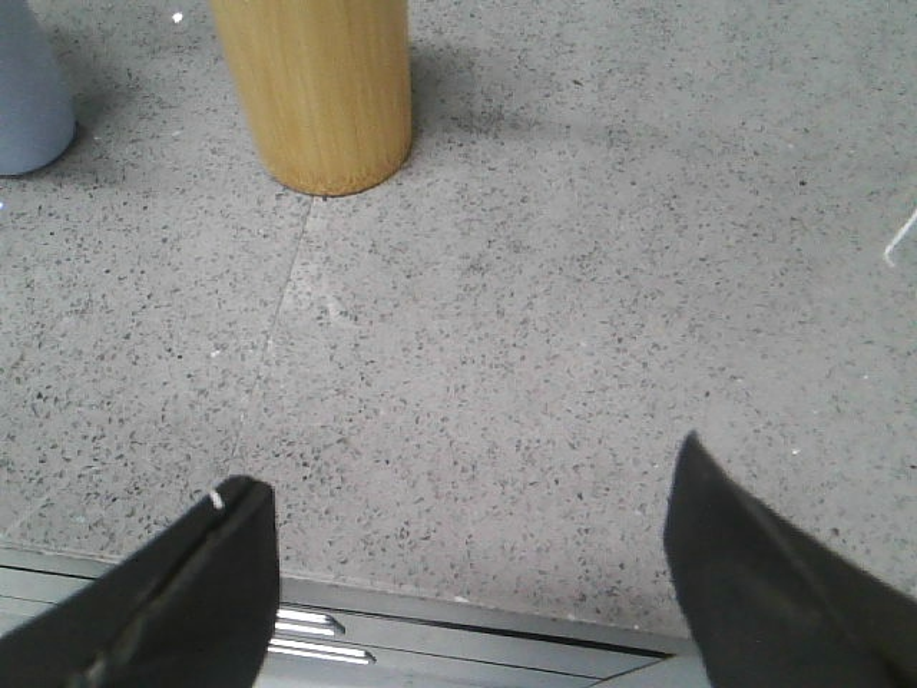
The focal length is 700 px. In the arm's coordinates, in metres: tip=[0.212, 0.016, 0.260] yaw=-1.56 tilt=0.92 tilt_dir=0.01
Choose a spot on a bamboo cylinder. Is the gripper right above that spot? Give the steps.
Bamboo cylinder: pixel (320, 68)
Going straight down, the gripper lands at: (477, 652)
Error right in the picture ~ -0.055 m
Error up in the picture ~ 0.202 m
Picture right, in the arm's axes = (cos(yaw), sin(yaw)) = (cos(-1.56), sin(-1.56)) = (0.011, -1.000)
Picture up, in the arm's axes = (-sin(yaw), cos(yaw)) = (1.000, 0.011)
Move = error right * picture right + error up * picture up = -0.055 * (0.011, -1.000) + 0.202 * (1.000, 0.011) = (0.201, 0.057) m
Target = tip + move = (0.212, 0.016) + (0.201, 0.057) = (0.413, 0.073) m
Distance to move = sqrt(0.201**2 + 0.057**2) = 0.209 m
Lined up (within 0.02 m)? 0.209 >= 0.02, so no
